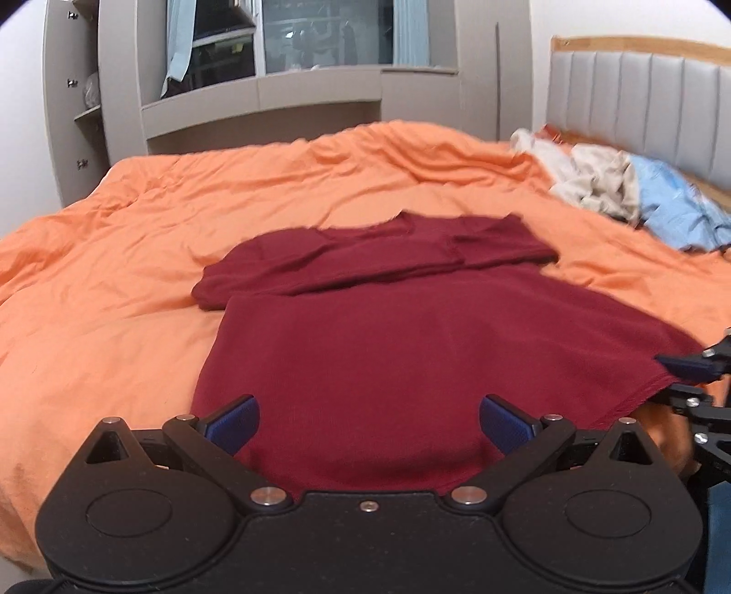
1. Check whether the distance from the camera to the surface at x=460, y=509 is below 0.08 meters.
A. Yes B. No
A.
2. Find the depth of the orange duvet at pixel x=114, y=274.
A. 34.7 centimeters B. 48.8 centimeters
B.
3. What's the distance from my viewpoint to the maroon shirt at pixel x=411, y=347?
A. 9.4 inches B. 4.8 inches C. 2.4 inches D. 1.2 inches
A.
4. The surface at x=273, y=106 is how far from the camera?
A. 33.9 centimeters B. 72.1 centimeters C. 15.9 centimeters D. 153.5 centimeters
D.
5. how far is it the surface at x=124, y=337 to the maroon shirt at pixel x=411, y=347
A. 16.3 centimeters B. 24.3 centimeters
B.
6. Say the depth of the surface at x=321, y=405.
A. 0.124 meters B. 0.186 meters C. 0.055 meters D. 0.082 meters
B.
